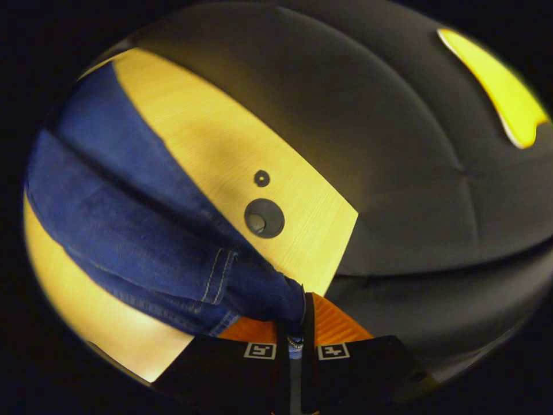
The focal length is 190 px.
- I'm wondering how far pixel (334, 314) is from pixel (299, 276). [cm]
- Approximately 21.1cm
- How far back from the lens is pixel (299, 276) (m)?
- Approximately 0.293m
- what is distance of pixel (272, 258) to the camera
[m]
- Approximately 0.283m
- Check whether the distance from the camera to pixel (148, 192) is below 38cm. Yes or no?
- Yes
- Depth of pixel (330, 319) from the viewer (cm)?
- Approximately 8.6cm
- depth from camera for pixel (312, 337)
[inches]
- Approximately 2.7in
